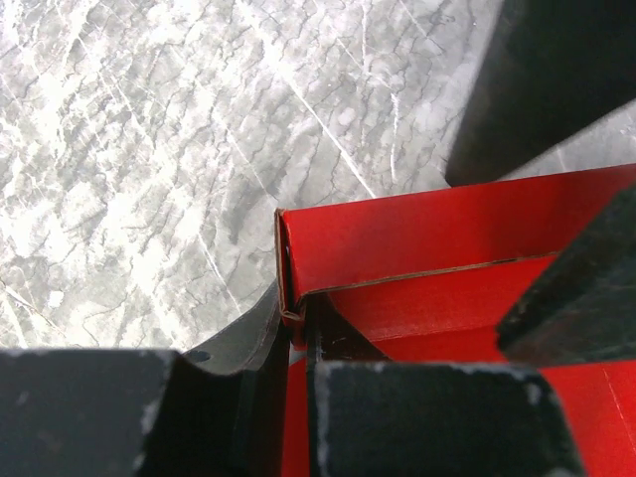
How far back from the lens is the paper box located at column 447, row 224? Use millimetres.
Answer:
89 millimetres.
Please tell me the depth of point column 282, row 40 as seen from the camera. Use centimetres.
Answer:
19.7 centimetres.
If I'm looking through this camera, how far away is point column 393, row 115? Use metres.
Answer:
0.188 metres.
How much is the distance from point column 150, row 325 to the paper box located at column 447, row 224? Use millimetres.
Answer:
128 millimetres.
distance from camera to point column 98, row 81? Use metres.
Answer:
0.188 metres.
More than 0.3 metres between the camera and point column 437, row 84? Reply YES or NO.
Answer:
NO.
